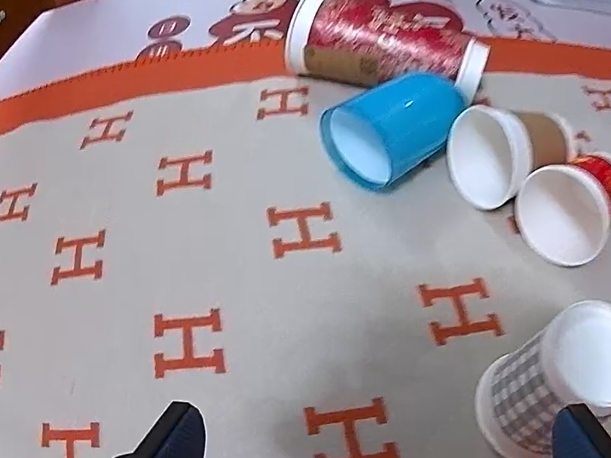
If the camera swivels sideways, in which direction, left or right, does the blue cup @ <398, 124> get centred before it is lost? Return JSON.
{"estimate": "right"}
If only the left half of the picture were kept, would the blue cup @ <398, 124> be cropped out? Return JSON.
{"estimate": "yes"}
